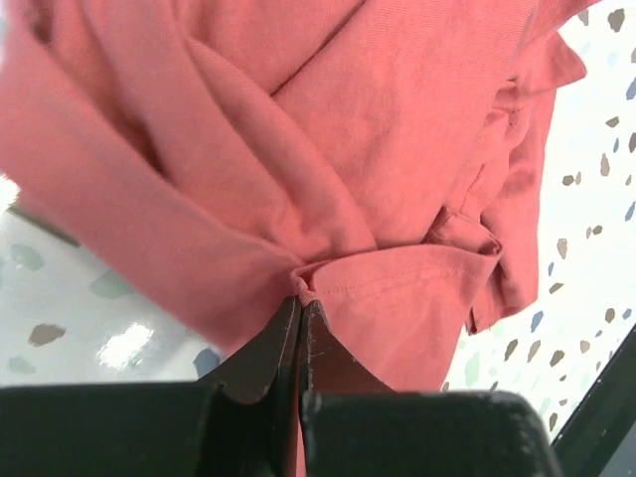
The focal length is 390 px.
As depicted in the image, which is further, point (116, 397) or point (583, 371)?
point (583, 371)

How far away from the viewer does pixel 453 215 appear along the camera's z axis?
0.20 meters

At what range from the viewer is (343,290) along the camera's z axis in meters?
0.16

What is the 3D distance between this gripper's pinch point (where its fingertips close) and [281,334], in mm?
46

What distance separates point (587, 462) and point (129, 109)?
1.664 ft

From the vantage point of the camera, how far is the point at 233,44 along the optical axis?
14.2cm

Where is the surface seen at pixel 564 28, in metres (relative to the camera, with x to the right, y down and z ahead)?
(0.152, -0.135, 0.242)

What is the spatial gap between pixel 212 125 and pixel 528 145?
18.0cm

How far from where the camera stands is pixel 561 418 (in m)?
0.36

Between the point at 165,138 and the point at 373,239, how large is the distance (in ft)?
0.30

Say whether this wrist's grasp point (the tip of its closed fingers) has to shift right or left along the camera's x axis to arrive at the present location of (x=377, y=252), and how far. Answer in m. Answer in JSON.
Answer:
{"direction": "right", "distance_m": 0.031}

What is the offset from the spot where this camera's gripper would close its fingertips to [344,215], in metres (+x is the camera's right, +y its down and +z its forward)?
(0.016, -0.035, 0.010)

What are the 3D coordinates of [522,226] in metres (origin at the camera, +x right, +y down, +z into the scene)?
(0.118, -0.009, 0.230)

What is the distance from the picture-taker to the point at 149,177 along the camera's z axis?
13.4cm

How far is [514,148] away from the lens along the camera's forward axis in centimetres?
21.7

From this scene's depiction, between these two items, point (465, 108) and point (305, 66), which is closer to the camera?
point (305, 66)

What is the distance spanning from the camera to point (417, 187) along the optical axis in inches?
6.85

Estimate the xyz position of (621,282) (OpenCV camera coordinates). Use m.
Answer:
(0.273, 0.038, 0.351)

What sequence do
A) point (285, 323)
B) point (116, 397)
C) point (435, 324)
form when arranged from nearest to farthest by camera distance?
1. point (116, 397)
2. point (285, 323)
3. point (435, 324)

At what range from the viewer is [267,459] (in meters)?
0.06

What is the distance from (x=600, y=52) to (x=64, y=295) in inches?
13.70

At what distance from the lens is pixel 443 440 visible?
31 mm

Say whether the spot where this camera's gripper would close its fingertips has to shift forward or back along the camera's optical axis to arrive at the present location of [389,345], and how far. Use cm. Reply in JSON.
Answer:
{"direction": "forward", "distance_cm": 3.8}

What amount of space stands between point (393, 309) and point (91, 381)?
13.3cm

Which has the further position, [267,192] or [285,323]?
[267,192]

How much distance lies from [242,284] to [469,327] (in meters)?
0.17

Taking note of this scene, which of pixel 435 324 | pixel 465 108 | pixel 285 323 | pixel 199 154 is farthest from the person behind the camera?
pixel 435 324
